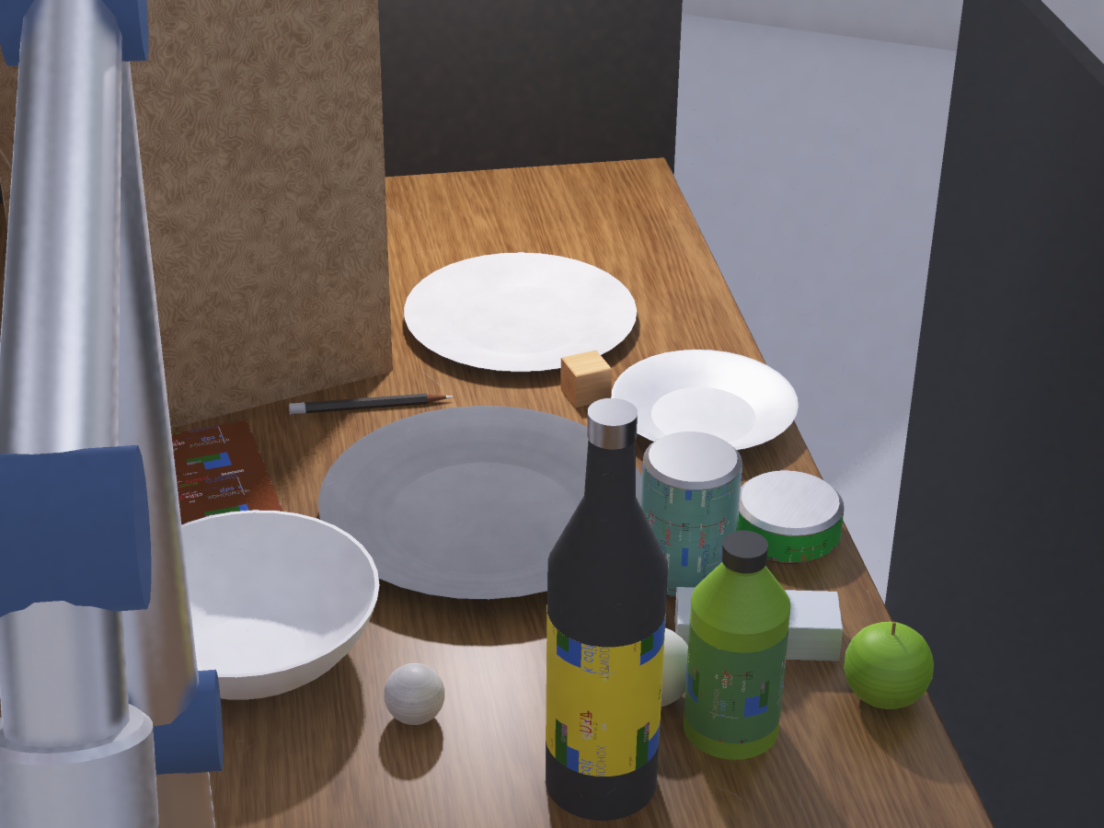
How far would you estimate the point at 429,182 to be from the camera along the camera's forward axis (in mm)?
2107

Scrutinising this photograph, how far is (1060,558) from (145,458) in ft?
4.04

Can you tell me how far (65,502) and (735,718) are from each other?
2.542ft

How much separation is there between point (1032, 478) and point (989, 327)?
18.1cm

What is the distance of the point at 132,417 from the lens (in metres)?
1.00

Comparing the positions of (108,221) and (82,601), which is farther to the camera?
(108,221)

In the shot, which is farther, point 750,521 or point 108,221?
point 750,521

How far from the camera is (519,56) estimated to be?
206.8 centimetres

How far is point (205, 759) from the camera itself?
111.6 cm

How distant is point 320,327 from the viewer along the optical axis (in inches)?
68.43

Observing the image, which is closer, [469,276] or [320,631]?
[320,631]

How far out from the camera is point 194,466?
5.398ft

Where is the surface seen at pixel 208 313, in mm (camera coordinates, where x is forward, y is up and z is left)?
(1679, 84, 287)

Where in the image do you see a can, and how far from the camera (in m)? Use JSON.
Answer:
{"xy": [792, 515], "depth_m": 1.565}

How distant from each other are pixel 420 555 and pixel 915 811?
1.443 feet

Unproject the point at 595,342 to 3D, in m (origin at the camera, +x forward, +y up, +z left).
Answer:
(1.821, 0.065, -0.040)

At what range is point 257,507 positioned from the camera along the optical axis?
1.60 metres

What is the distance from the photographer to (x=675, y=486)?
147.4 centimetres
